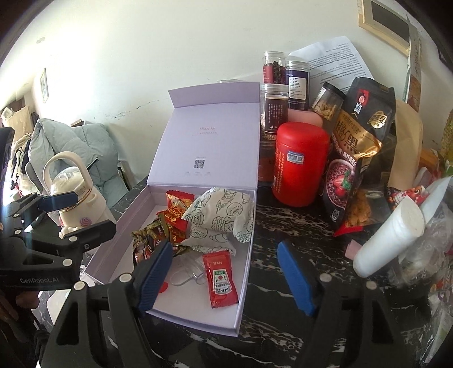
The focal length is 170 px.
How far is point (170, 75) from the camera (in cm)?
47.8
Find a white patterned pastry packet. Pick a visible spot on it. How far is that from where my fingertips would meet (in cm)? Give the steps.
Where the fingertips would meet: at (226, 243), depth ≈ 12.9 cm
White patterned pastry packet: at (223, 217), depth ≈ 23.1 cm
Ahead = object depth − fingertip depth = 23.1 − 12.9 = 10.2 cm
Right of the fingertips ≈ -0.3 cm
Down from the fingertips ≈ -0.7 cm
Straight-line distance = √(ahead² + right² + down²) = √(10.2² + (-0.3)² + (-0.7)²) = 10.2 cm
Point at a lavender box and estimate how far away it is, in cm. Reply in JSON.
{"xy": [113, 249], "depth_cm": 23.9}
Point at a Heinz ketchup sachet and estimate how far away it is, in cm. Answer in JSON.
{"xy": [220, 278], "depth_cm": 20.8}
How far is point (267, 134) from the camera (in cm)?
33.9
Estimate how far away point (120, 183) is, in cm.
83.7
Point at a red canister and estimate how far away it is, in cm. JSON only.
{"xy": [299, 164], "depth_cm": 27.6}
